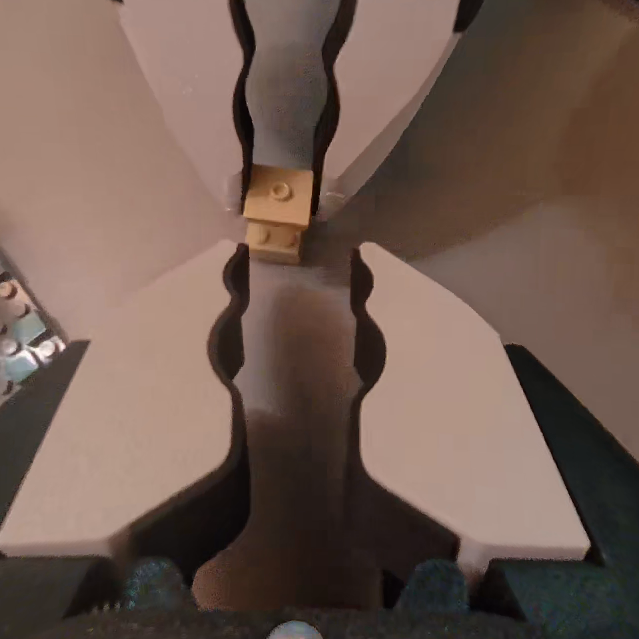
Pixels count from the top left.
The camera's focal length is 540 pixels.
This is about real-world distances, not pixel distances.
Find the distance between the point at (514,294) and the point at (502,111). Roughly is fine.
=> 6 cm
depth of the point at (514,294) relative to the point at (496,340), how much more
Roughly is fine.
=> 6 cm
Estimate depth: the point at (65,84). Roughly is fine.
=> 18 cm
Can you estimate how far the point at (65,84) is from the point at (196,116)? Roughly is fine.
=> 10 cm
How far back from the lens is the point at (628,322)? Roughly is fine.
=> 16 cm
distance camera the point at (196,116)
Roughly is fine.
=> 12 cm
